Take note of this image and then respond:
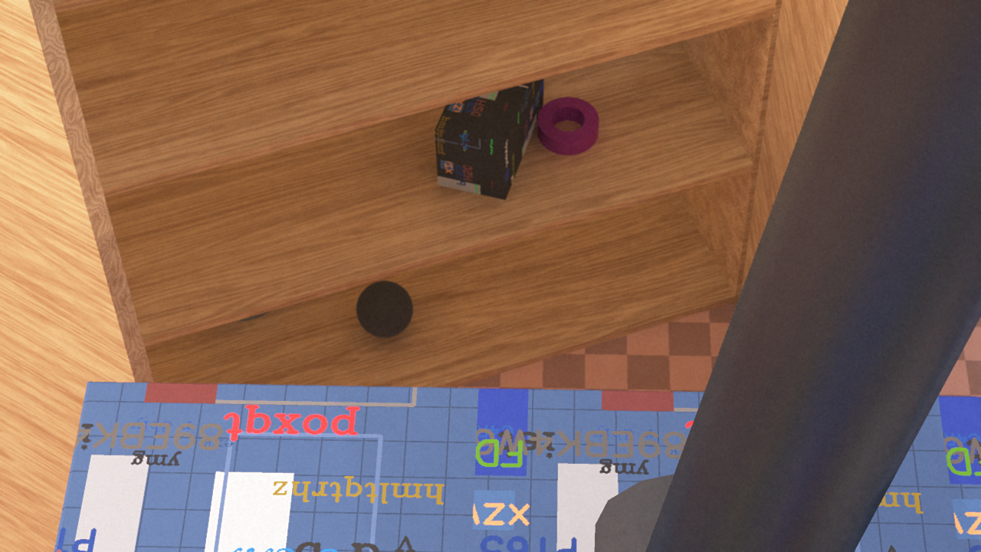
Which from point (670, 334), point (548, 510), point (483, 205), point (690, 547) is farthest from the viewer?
point (670, 334)

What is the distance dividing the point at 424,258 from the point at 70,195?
29.28 inches

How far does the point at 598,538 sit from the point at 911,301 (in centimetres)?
25.1

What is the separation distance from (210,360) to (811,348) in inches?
58.78

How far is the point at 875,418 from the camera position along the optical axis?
52.1 cm

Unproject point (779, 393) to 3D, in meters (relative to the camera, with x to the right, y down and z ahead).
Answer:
(0.079, 0.032, 0.525)

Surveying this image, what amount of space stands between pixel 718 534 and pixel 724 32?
126.6 cm

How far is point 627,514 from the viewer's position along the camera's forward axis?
68.8 centimetres

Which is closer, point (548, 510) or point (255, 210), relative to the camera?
point (548, 510)

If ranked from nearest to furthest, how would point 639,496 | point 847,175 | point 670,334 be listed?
point 847,175 → point 639,496 → point 670,334

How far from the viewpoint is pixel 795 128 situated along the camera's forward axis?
1.619 m

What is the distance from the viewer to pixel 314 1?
1683 millimetres

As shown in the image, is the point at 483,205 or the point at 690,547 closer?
the point at 690,547

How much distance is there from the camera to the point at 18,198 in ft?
3.547

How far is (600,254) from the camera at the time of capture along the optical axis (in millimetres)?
2028

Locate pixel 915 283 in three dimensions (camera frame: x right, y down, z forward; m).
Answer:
(0.105, 0.002, 0.474)

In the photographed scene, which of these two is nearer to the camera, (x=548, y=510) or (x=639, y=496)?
(x=639, y=496)

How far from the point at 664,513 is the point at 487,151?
3.791 ft

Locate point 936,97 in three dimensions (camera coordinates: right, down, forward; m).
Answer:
(0.099, -0.040, 0.427)

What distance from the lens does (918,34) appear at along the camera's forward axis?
1.373 feet

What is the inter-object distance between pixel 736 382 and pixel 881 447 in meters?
0.044

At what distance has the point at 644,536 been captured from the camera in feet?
2.214

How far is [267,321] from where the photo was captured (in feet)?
6.498
